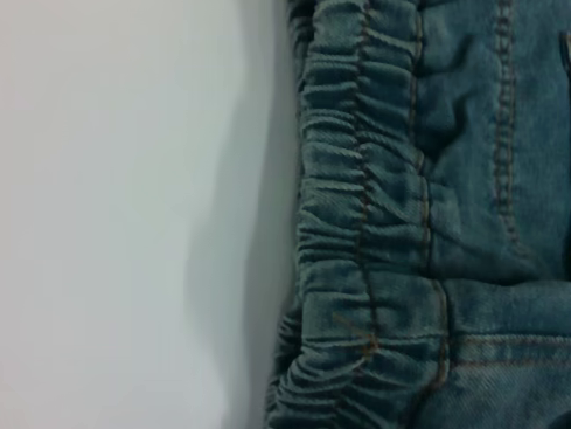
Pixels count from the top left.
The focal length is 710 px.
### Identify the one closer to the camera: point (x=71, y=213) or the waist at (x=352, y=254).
point (x=71, y=213)

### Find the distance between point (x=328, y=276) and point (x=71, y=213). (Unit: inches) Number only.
3.0

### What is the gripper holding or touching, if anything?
No gripper is visible in the photo, so nothing can be seen being held or touched.

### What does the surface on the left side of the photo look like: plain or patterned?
Plain

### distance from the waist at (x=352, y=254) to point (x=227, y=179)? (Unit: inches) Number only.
1.8

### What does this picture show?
A close-up of a blue denim garment with a gathered elastic band and visible stitching, lying next to a plain pale surface.

